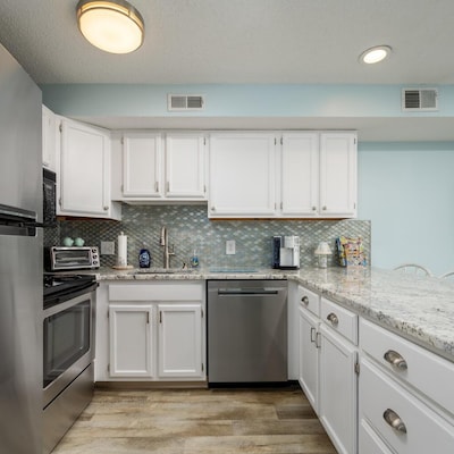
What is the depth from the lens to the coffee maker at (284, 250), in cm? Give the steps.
Opposite edges: (286, 235), (286, 269)
Physical size across the line of sight ~ 30.8 cm
Apparent size = 269 - 235 = 34 px
Focal length ~ 270 px
Distance = focal length * physical size / apparent size = 270 * 30.8 / 34 = 244.6 cm
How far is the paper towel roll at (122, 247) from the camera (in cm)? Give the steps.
Opposite edges: (122, 231), (122, 268)
Physical size across the line of sight ~ 35.7 cm
Apparent size = 268 - 231 = 37 px
Distance = focal length * physical size / apparent size = 270 * 35.7 / 37 = 260.5 cm
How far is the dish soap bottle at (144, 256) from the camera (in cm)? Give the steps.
Opposite edges: (145, 246), (144, 268)
Physical size across the line of sight ~ 22.1 cm
Apparent size = sqrt((145 - 144)**2 + (268 - 246)**2) = 22 px
Distance = focal length * physical size / apparent size = 270 * 22.1 / 22 = 271.2 cm
